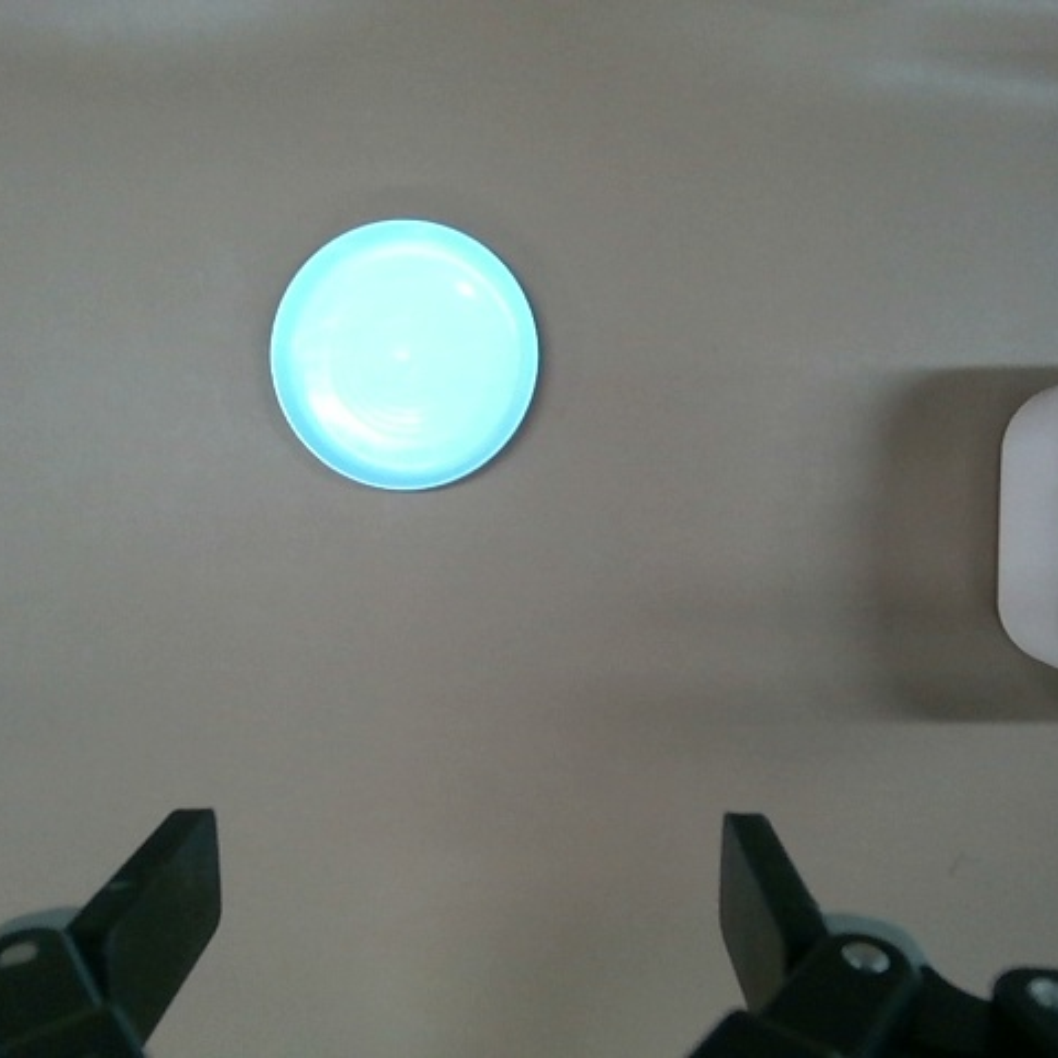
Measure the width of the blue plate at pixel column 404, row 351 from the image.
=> 7.4 inches.
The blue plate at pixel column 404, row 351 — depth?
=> 23.8 inches.
